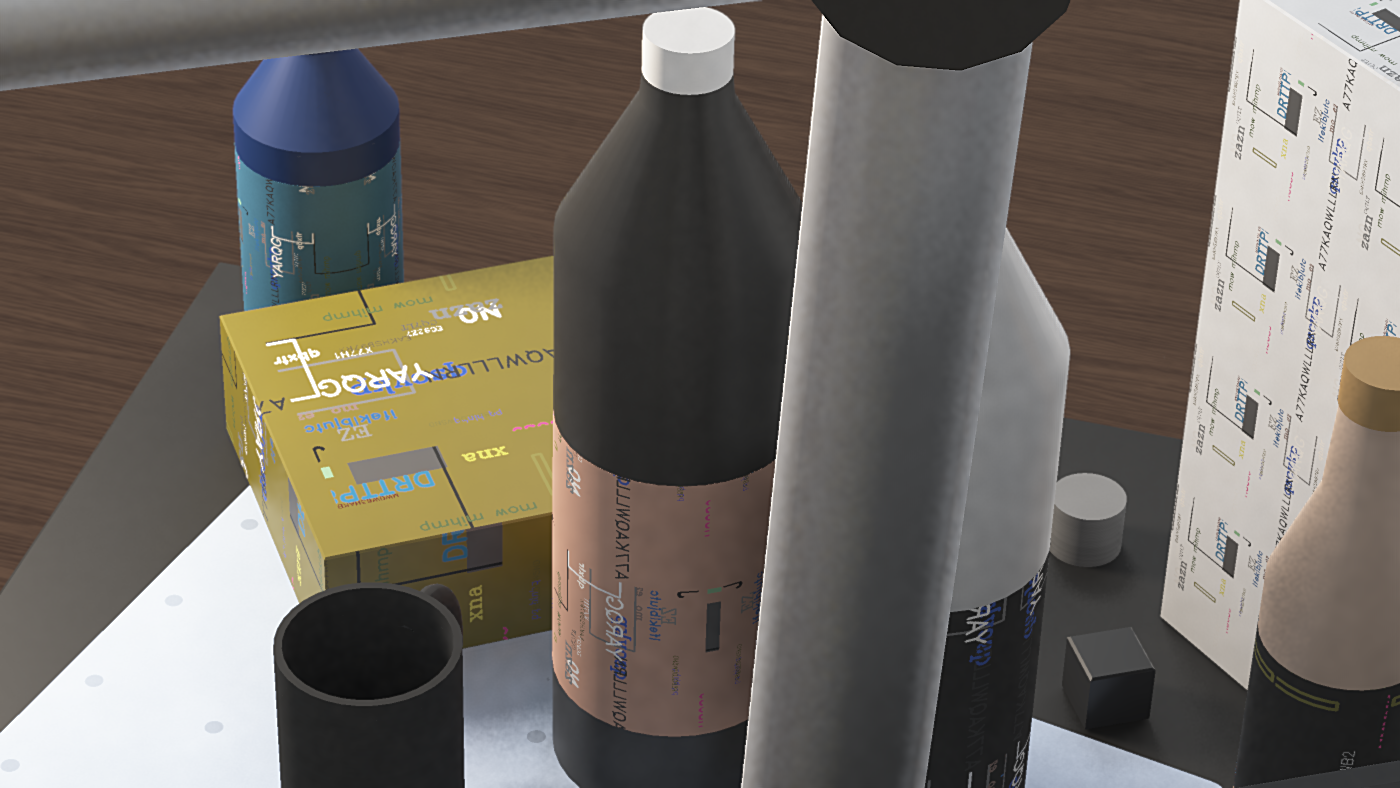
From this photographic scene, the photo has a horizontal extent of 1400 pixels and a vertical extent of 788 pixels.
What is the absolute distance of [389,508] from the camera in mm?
1437

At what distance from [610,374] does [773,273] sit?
0.066 meters

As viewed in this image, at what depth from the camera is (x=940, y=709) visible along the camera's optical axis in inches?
50.16

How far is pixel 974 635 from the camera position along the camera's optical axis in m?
1.258

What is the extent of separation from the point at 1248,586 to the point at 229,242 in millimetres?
1974

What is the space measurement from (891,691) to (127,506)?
0.647 m

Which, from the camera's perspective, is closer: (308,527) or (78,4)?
(78,4)

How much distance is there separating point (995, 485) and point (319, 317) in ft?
1.328

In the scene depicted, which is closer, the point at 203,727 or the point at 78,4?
the point at 78,4

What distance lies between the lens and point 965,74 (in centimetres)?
83.7

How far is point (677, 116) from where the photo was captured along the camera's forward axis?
4.072 feet

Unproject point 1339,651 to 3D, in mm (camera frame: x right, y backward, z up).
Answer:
(215, -1276, -87)

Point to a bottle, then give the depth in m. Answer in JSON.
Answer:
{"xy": [317, 179], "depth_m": 1.538}

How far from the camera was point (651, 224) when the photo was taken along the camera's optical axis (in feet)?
4.097

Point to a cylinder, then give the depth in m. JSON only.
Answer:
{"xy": [1087, 520], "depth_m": 1.501}

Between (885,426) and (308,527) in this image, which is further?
(308,527)

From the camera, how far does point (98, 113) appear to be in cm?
345.6

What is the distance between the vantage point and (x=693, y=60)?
122.9 centimetres

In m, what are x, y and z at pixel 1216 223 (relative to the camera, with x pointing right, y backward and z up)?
(0.187, -1.375, 0.062)
